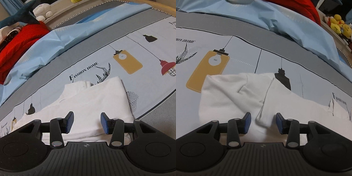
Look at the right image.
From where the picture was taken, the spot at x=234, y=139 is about 6.4 cm away.
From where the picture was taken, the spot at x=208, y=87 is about 14.0 cm away.
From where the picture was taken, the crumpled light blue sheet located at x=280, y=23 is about 36.6 cm away.
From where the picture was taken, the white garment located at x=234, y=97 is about 14.8 cm away.
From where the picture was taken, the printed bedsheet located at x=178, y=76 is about 15.0 cm away.
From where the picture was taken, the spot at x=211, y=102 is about 13.6 cm away.
